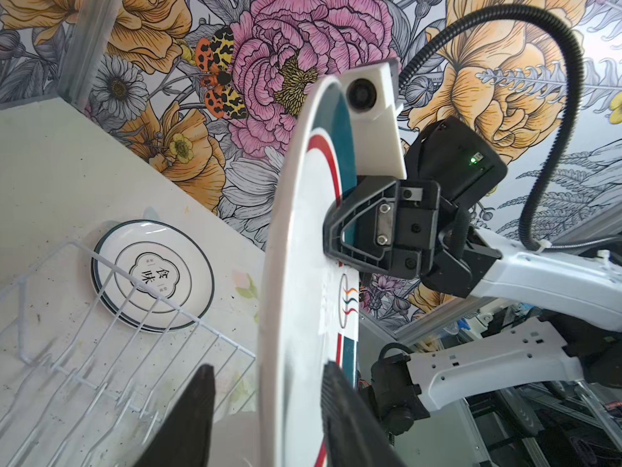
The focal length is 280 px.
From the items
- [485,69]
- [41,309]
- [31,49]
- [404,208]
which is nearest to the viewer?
[404,208]

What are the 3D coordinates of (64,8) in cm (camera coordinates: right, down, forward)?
(-41.5, -35.4, 40.1)

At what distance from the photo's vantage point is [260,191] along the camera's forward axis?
65.5cm

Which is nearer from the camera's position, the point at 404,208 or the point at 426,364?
the point at 404,208

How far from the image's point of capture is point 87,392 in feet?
0.894

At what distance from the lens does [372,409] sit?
48.7 centimetres

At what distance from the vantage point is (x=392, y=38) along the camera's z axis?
1.669 feet

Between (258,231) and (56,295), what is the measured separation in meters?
0.454

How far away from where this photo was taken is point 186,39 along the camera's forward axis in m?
0.492

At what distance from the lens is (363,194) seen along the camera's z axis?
19.0 centimetres

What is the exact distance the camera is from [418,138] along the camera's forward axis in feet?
0.947

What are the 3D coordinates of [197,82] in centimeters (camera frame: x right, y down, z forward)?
(-23.3, -28.7, 53.0)

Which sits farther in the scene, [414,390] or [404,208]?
[414,390]

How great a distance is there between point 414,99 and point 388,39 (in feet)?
0.372

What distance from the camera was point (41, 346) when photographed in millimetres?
262

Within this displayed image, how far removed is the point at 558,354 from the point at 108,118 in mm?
860

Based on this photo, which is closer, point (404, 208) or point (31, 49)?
point (404, 208)

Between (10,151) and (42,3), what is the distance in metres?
0.221

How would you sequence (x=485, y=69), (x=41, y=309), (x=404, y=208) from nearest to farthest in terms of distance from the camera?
(x=404, y=208), (x=41, y=309), (x=485, y=69)

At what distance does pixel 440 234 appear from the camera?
29.9cm

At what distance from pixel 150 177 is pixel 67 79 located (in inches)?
9.93

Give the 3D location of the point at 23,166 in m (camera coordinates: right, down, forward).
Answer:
(-0.420, -0.091, 0.348)

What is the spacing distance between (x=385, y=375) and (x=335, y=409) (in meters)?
0.457
